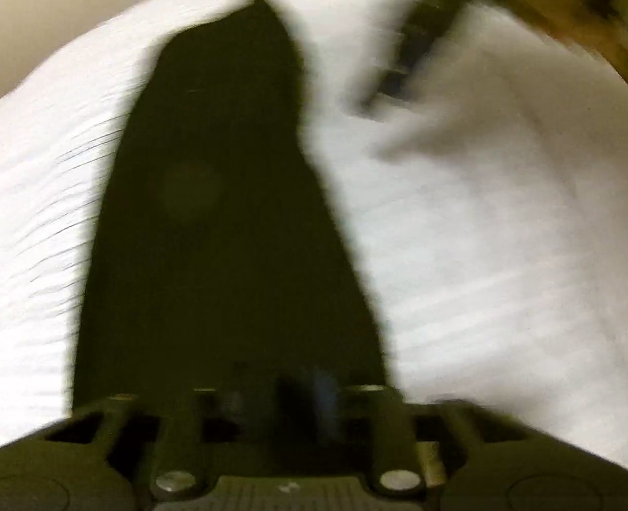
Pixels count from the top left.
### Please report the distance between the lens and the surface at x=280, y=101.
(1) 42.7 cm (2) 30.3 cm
(2)

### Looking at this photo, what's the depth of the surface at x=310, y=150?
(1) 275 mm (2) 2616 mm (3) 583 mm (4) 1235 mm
(1)

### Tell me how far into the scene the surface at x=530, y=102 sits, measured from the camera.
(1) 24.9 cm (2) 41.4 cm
(1)

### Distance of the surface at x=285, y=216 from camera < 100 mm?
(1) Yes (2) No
(2)

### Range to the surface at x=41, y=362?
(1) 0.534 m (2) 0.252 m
(2)

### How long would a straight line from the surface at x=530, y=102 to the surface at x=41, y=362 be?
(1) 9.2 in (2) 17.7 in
(2)

